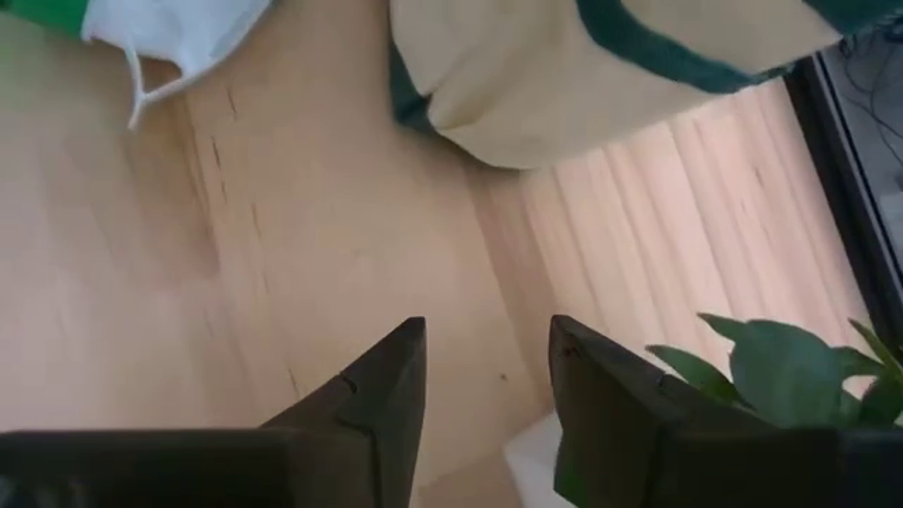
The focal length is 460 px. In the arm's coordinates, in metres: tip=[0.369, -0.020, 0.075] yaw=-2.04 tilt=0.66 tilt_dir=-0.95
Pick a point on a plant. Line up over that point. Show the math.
Plant: pixel (792, 350)
Where the gripper would land: (401, 342)
Error right in the picture ~ 0.105 m
Error up in the picture ~ -0.003 m
Picture right, in the arm's axes = (cos(yaw), sin(yaw)) = (cos(-2.04), sin(-2.04)) = (-0.452, -0.892)
Picture up, in the arm's axes = (-sin(yaw), cos(yaw)) = (0.892, -0.452)
Move = error right * picture right + error up * picture up = 0.105 * (-0.452, -0.892) + (-0.003) * (0.892, -0.452) = (-0.050, -0.092) m
Target = tip + move = (0.369, -0.020) + (-0.050, -0.092) = (0.319, -0.112) m
Distance to move = sqrt((-0.050)**2 + (-0.092)**2) = 0.105 m
Already lined up (within 0.02 m)? 0.105 >= 0.02, so no
